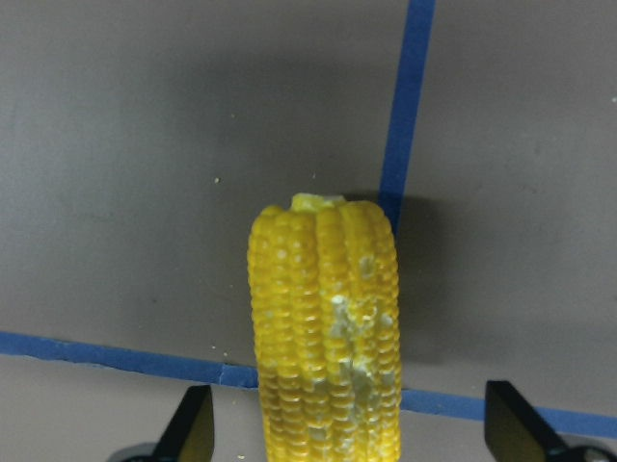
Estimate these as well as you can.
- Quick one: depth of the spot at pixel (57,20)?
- approximately 17 centimeters
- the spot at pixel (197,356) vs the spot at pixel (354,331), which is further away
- the spot at pixel (197,356)
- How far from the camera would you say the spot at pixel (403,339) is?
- approximately 19 centimeters
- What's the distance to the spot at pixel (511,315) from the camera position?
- approximately 19 centimeters
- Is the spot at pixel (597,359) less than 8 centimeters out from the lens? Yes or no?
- no
